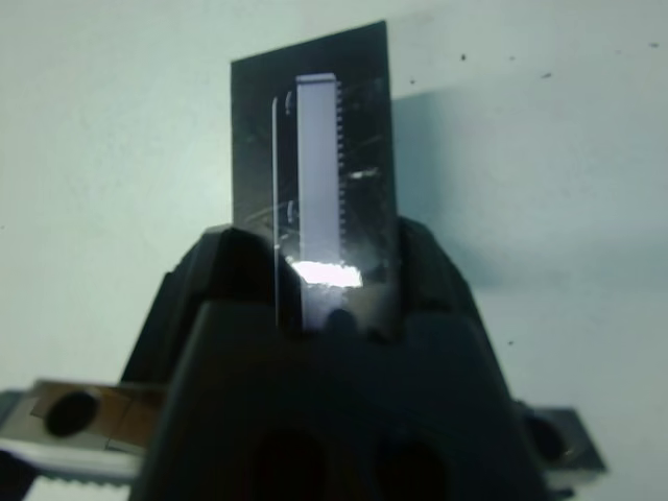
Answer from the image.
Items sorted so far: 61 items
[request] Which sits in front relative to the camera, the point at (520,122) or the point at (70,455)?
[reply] the point at (70,455)
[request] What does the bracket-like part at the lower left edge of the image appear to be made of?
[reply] It appears to be metal.
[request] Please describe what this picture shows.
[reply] A dark gripper at the bottom of the view holds or reaches over a flat, dark rectangular item with a pale lengthwise strip, above a pale surface with a few dark specks.
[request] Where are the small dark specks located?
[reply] The small dark specks are on the pale surface.
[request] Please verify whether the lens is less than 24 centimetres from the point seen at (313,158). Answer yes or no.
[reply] yes
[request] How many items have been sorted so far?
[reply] A total of 61 items have been sorted so far.
